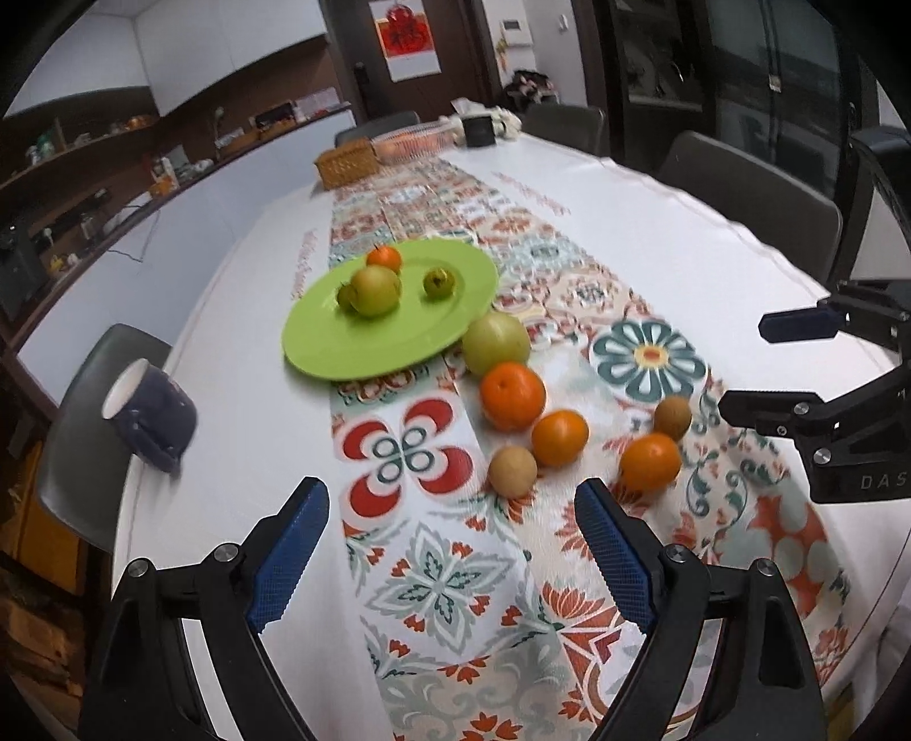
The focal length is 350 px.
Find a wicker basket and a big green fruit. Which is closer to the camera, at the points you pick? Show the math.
Wicker basket: at (346, 163), depth ≈ 75.8 cm
Big green fruit: at (496, 342), depth ≈ 22.9 cm
Depths: 22.9 < 75.8
Closer: big green fruit
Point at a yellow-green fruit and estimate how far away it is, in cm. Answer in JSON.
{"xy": [373, 289], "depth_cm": 29.9}
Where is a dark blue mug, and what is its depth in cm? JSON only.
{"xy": [151, 419], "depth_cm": 23.7}
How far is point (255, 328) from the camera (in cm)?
39.2
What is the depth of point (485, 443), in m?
0.224
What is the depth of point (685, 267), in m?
0.306
